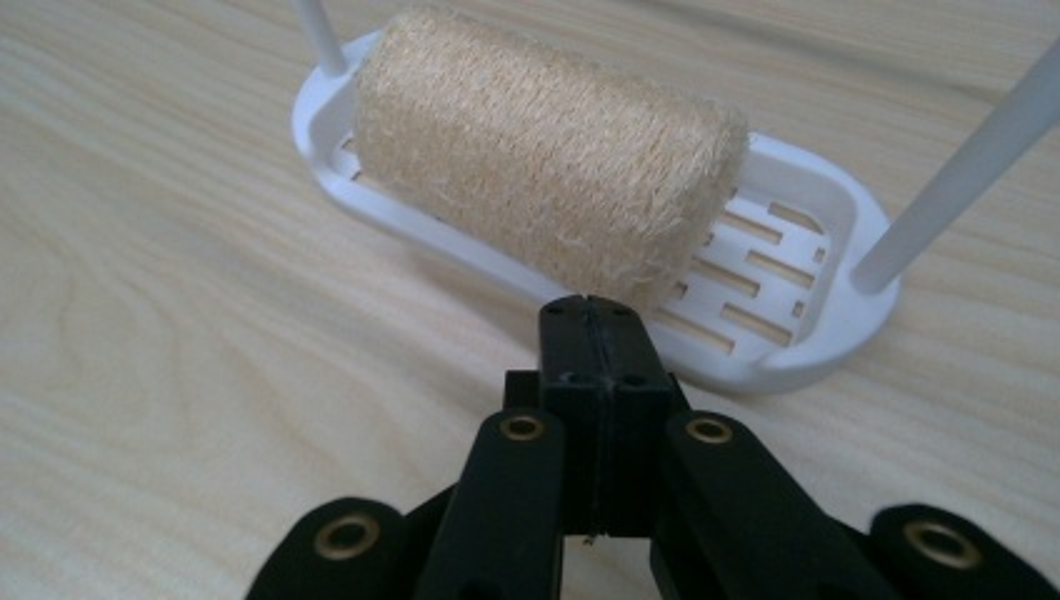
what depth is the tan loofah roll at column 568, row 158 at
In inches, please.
Approximately 4.1 in.
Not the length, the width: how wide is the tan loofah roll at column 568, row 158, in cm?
roughly 4.2 cm
